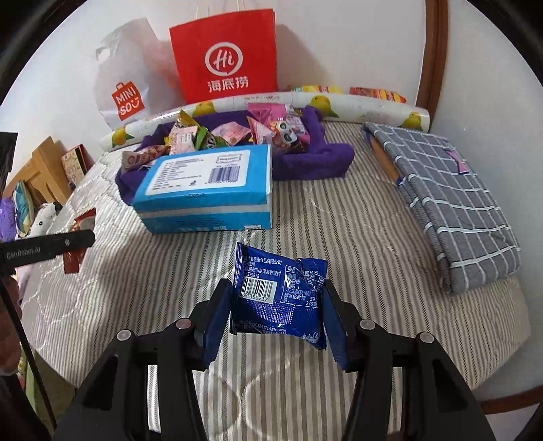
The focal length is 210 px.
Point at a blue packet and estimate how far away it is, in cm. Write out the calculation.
Position in the image: (278, 293)
Endpoints: (233, 287), (321, 303)
Size in pixels = sqrt((321 - 233)^2 + (303 - 287)^2) = 89 px
Actual size: about 4.7 cm
Depth = focal length * actual size / size in pixels = 210 * 4.7 / 89 = 11.1 cm
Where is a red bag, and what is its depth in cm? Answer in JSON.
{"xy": [225, 54], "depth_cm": 31.5}
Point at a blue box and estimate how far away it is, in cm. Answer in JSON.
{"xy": [217, 189], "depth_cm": 18.7}
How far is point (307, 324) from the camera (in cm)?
9.6
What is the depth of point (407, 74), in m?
0.41
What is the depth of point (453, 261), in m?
0.15
